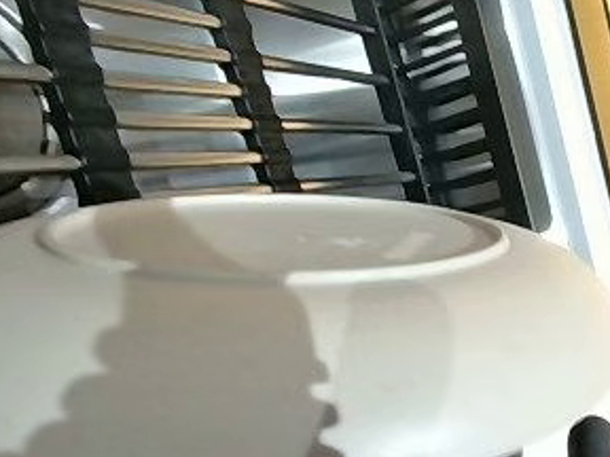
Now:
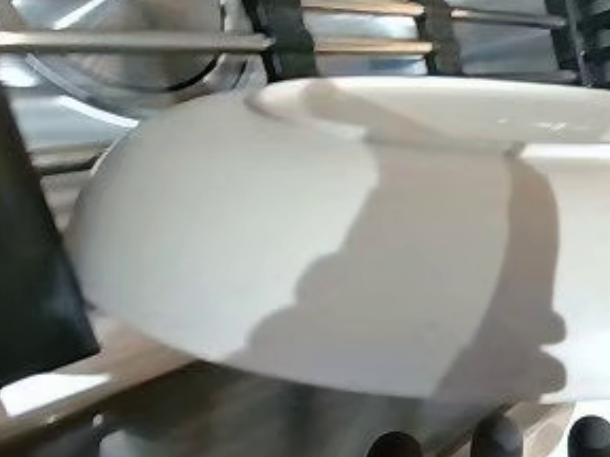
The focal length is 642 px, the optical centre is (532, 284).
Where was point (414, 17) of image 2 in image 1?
[241, 131]
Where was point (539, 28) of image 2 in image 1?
[376, 135]
